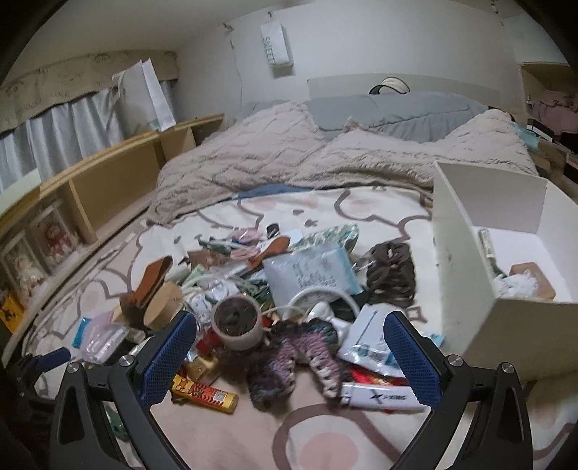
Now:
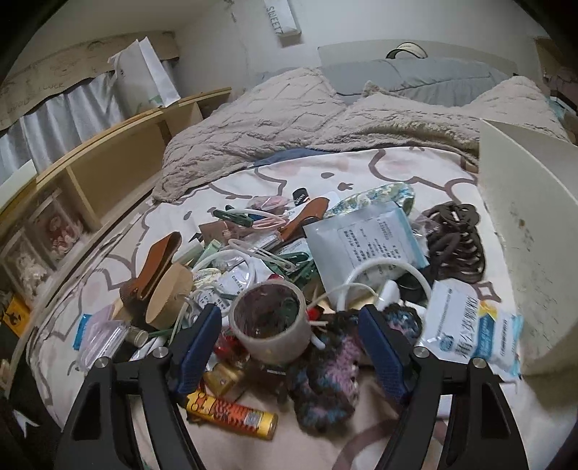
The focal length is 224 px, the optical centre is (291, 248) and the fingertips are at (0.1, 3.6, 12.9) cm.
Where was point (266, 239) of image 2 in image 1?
[239, 267]
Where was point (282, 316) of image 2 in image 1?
[244, 320]
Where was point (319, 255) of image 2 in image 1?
[272, 282]
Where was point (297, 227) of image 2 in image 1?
[262, 259]
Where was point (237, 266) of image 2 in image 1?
[215, 287]
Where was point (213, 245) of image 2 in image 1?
[198, 269]
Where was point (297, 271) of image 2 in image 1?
[259, 293]
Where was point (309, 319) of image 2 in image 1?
[263, 326]
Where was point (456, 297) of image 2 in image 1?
[379, 317]
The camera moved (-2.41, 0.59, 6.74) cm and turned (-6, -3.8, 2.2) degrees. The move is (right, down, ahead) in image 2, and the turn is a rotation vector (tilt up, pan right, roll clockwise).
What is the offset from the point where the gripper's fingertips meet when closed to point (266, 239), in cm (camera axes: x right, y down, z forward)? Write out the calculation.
In image 1: (239, 267)
Lens distortion: too large to triangulate
Estimated depth ≈ 23.4 cm
Right of the camera = (x - centre x) × depth / focal length = (266 - 291) × 23.4 / 224 = -2.6 cm
Down from the camera = (y - centre y) × depth / focal length = (239 - 248) × 23.4 / 224 = -0.9 cm
From the fingertips = (right, down, depth) - fingertips = (-2.6, -0.9, 23.4) - (0.1, 3.6, 12.9) = (-2.7, -4.5, 10.5) cm
Is that point where the fingertips would close? no
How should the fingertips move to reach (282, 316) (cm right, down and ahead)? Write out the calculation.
In image 1: (244, 320)
Lens distortion: too large to triangulate
Estimated depth ≈ 12.9 cm
Right of the camera = (x - centre x) × depth / focal length = (282 - 291) × 12.9 / 224 = -0.5 cm
Down from the camera = (y - centre y) × depth / focal length = (316 - 248) × 12.9 / 224 = 3.9 cm
From the fingertips = (right, down, depth) - fingertips = (-0.5, 3.9, 12.9) - (0.1, 3.6, 12.9) = (-0.6, 0.3, 0.0) cm
Is that point where the fingertips would close? yes
